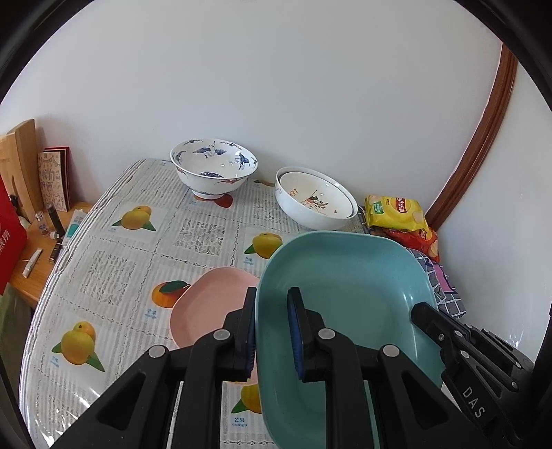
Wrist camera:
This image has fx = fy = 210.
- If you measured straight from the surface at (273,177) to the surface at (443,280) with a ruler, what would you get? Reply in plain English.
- The Euclidean distance from the surface at (273,177) to the surface at (443,280) measures 54.3 cm.
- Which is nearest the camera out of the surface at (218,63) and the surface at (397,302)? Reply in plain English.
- Comparing how far the surface at (218,63) and the surface at (397,302) are from the camera, the nearer is the surface at (397,302).
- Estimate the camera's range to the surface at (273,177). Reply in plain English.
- In this image, the depth of the surface at (273,177) is roughly 54.7 cm.
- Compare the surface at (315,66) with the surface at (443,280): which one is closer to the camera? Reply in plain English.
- Out of the surface at (315,66) and the surface at (443,280), closest to the camera is the surface at (315,66).
